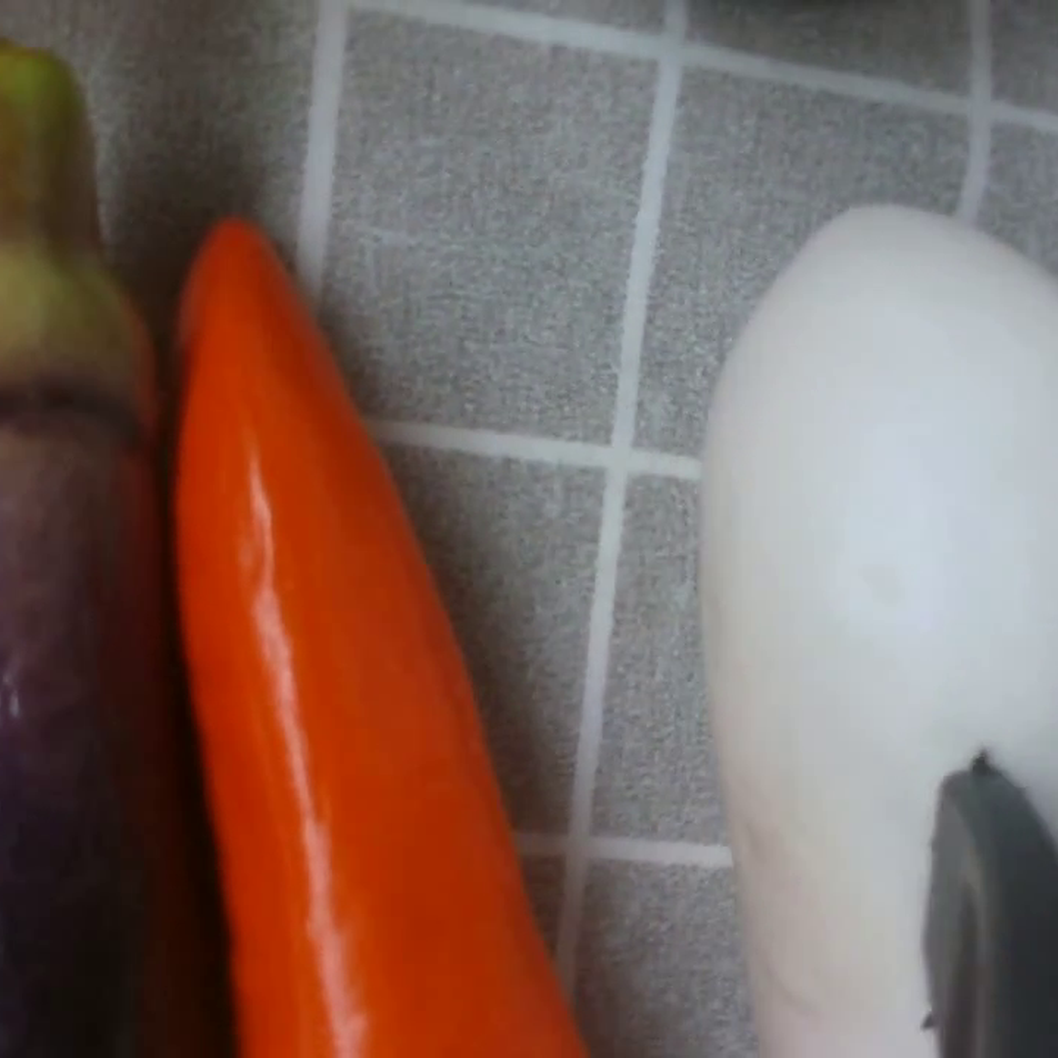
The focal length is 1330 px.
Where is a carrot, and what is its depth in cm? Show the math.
Pixel: (390, 960)
Endpoints: (192, 704), (449, 624)
Apparent size = √((449 - 192)² + (704 - 624)²) = 269 px
Actual size ≈ 2.5 cm
Distance = focal length × actual size / apparent size = 1330 × 2.5 / 269 = 12.4 cm
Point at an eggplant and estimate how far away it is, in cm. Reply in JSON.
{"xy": [5, 886], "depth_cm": 10.8}
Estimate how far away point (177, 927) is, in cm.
11.7
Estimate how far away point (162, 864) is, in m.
0.117
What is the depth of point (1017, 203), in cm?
16.7
